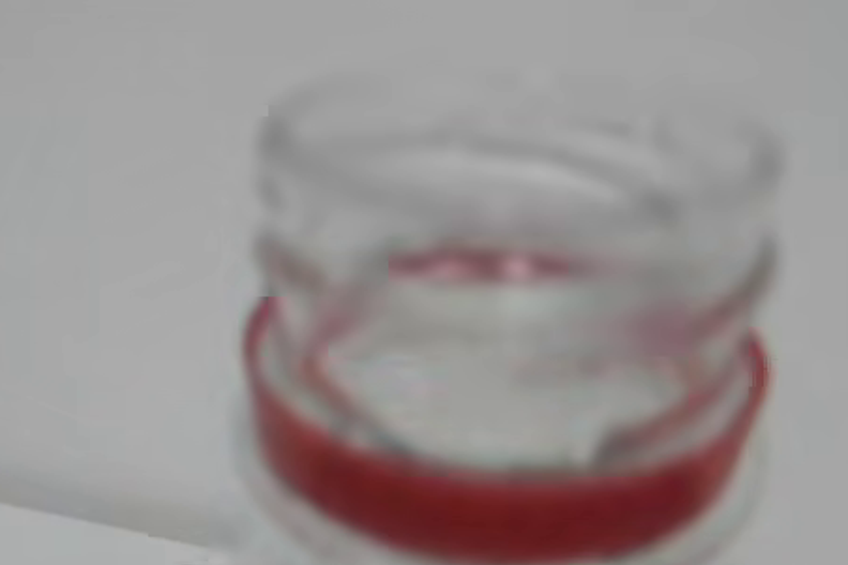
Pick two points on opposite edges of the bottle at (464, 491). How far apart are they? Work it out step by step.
Physical span ≈ 19.0 cm
Edges: (247, 480), (747, 507)
Apparent span = √((747 - 247)² + (507 - 480)²) = 501 px
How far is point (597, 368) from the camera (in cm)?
31.0
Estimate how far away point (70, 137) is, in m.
0.309
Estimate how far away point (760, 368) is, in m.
0.291
